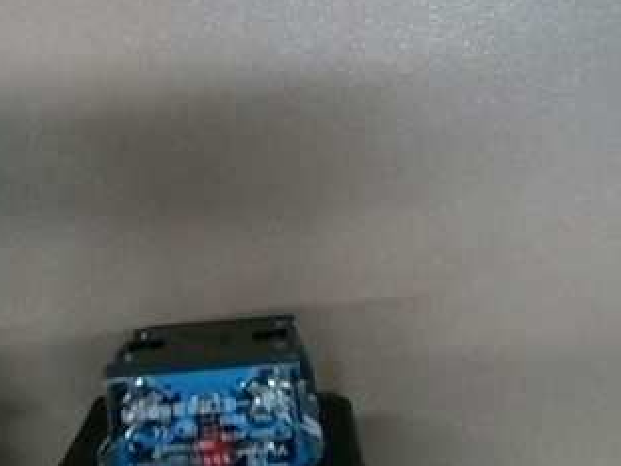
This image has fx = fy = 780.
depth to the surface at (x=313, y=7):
14 cm
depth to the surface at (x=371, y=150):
15 cm
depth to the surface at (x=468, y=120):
15 cm
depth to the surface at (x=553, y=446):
16 cm
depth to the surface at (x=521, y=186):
15 cm
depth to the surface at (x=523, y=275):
15 cm
